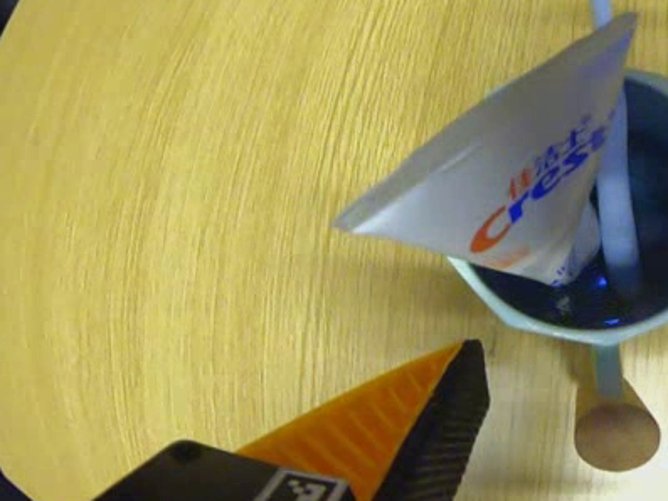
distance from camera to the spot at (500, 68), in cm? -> 23.3 cm
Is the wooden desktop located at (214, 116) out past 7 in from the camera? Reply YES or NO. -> YES
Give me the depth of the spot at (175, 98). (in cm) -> 32.4 cm
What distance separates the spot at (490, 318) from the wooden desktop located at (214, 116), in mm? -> 197 mm
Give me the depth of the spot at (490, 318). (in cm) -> 22.6 cm
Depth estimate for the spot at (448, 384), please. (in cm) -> 14.0 cm
